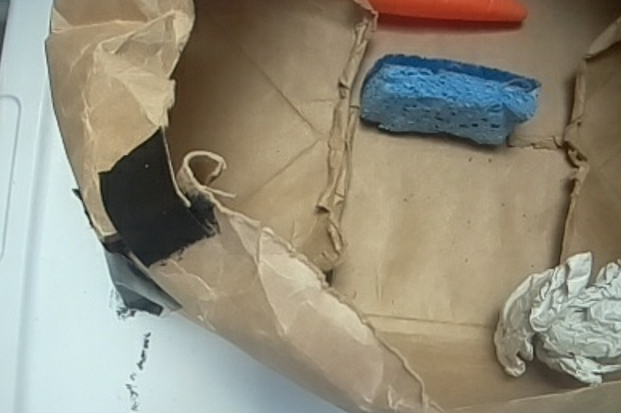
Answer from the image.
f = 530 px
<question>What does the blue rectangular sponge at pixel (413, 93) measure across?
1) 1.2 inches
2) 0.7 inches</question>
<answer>1)</answer>
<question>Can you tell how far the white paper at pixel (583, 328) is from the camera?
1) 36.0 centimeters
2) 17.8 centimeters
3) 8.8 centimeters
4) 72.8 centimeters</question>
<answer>2)</answer>
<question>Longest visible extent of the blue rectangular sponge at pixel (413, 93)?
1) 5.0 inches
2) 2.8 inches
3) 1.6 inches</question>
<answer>2)</answer>
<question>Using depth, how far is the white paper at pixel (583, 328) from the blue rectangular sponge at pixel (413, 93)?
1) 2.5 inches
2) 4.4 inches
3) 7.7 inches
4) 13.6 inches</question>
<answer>2)</answer>
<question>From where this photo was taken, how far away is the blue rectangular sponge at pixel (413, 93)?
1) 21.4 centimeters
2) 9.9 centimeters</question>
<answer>1)</answer>
